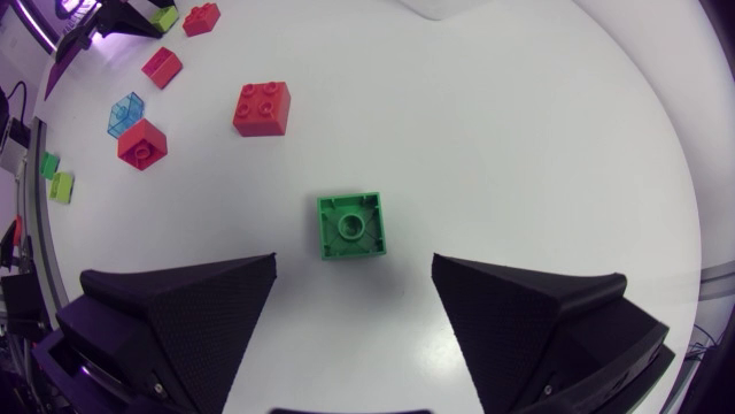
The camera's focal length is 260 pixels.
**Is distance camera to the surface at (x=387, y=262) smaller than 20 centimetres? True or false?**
true

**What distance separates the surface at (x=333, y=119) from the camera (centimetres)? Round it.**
It's 17 centimetres away.

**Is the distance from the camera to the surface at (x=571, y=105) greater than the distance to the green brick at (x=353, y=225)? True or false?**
true

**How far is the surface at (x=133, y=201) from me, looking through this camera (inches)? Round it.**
Somewhere near 6 inches.

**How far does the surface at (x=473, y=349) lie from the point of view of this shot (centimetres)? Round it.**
Roughly 7 centimetres from the viewpoint.

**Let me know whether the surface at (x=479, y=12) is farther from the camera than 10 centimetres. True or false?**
true

